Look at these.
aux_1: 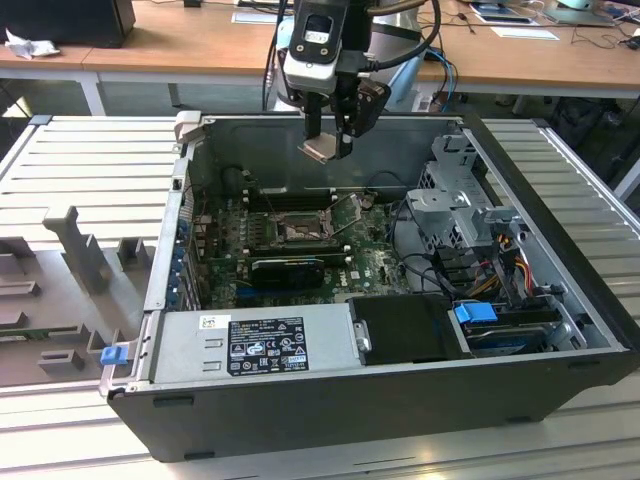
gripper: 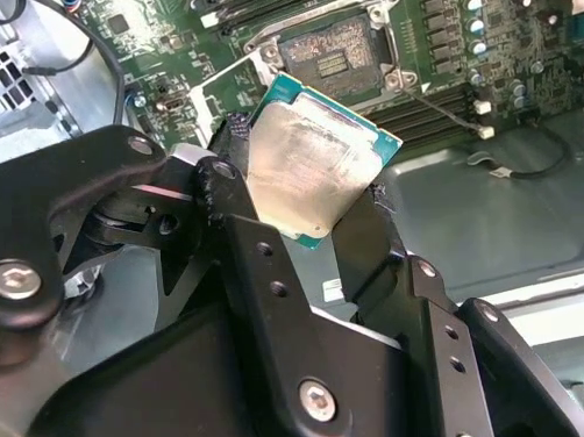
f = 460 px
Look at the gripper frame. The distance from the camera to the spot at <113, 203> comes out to 97 mm.
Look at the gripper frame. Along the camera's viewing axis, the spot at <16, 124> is 247 mm out.
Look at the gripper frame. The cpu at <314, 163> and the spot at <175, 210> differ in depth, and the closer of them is the spot at <175, 210>.
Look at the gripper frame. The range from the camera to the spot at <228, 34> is 282 mm.
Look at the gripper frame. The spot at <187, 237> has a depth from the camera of 108 mm.
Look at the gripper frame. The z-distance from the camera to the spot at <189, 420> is 59 mm.
